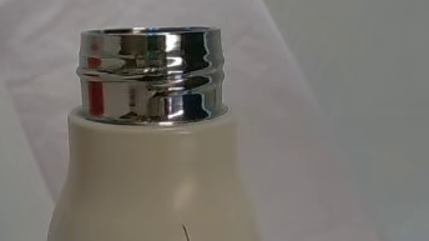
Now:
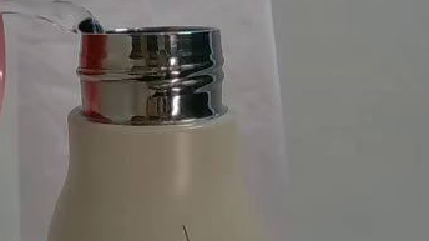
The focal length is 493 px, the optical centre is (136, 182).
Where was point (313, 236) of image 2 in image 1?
[379, 148]
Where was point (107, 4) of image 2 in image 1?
[80, 14]
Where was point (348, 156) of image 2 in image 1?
[383, 53]
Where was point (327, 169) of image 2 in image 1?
[365, 75]
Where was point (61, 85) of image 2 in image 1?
[65, 109]
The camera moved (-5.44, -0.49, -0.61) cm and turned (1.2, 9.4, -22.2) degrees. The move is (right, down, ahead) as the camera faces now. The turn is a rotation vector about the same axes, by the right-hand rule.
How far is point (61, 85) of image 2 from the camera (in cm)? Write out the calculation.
Match in image 1: (65, 109)
Lens distortion: small
Corrected for the turn = (65, 109) rotated by (-1.2, -9.4, 22.2) degrees = (15, 79)
Shift in x = 15 − 61 = -46 px
Pixels from centre = 15 − 136 = -121 px
Depth = (focal length × move right − pixels from centre × move ahead) ÷ shift = (493 × (-5.44) − (-121) × (-0.61)) ÷ (-46) = (-2681.92 − 73.81) ÷ (-46) = -2755.73 ÷ (-46) = 59.9 cm
